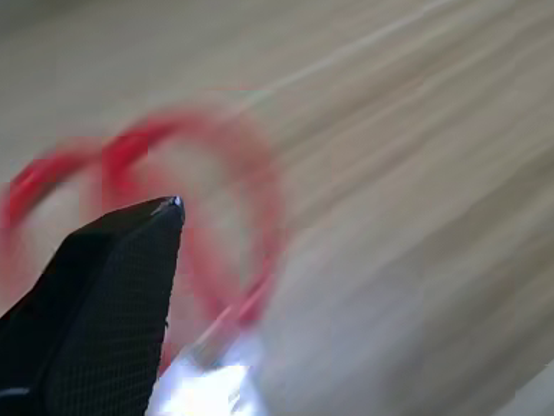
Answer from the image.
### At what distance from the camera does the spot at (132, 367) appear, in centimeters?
~8.2 centimeters.

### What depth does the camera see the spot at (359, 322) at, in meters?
~0.195 meters.

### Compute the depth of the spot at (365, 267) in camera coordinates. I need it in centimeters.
~20.0 centimeters.

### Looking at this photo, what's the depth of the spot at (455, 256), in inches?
~8.0 inches.

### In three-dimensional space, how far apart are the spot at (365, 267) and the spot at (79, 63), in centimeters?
~13.5 centimeters.

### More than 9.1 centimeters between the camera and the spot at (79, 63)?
Yes.

